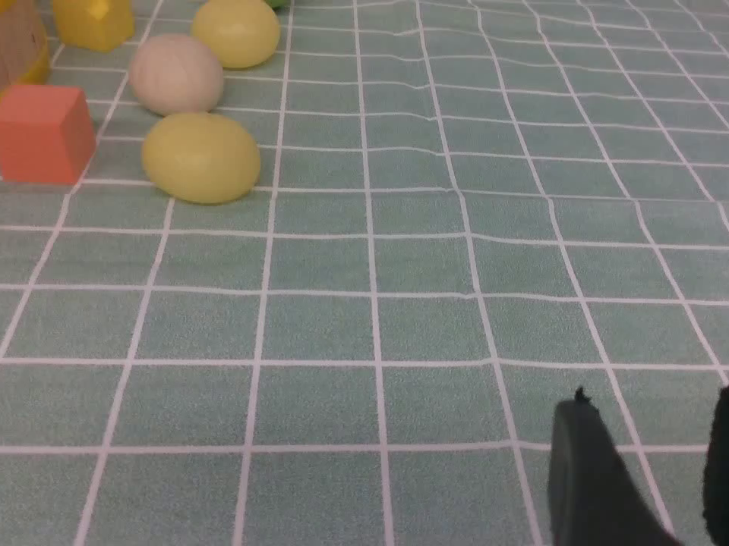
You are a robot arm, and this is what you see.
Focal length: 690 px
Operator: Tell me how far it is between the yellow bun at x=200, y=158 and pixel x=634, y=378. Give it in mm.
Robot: It comes to 217mm.
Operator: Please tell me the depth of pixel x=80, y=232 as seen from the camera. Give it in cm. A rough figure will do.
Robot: The depth is 33cm.
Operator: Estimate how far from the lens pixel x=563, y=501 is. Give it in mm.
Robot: 85mm from the camera.
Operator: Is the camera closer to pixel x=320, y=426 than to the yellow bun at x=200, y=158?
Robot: yes
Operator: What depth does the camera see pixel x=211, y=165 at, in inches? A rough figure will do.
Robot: Roughly 13in from the viewpoint.
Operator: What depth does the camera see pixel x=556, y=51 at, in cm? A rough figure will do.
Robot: Somewhere near 50cm.
